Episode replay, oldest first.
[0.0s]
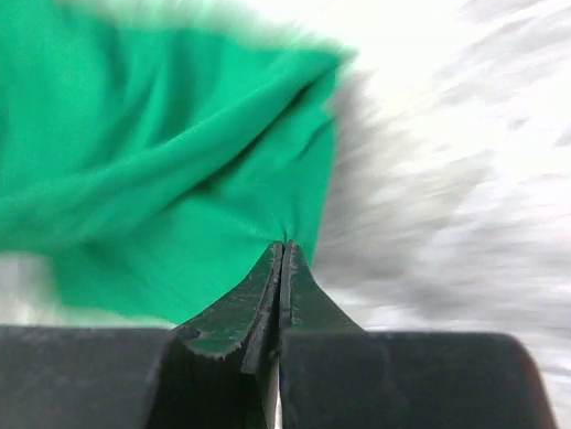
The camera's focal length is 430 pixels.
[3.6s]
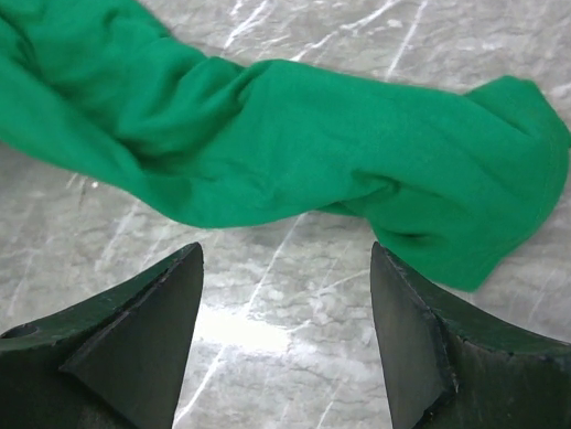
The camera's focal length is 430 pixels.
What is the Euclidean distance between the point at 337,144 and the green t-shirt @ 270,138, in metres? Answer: 0.043 meters
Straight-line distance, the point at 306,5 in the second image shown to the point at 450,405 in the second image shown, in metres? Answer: 0.270 meters
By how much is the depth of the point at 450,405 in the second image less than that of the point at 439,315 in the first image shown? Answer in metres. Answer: 0.167 meters
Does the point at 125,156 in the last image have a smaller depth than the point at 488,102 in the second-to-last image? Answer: No
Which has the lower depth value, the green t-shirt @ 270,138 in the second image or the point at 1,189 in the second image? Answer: The green t-shirt @ 270,138 in the second image
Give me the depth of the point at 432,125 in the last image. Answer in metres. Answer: 0.233 meters
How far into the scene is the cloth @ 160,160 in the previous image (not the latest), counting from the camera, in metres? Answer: 0.230 meters
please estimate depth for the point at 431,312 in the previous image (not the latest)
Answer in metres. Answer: 0.237 meters
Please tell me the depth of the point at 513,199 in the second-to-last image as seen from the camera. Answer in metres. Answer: 0.228 meters
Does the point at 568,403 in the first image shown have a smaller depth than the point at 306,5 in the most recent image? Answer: Yes
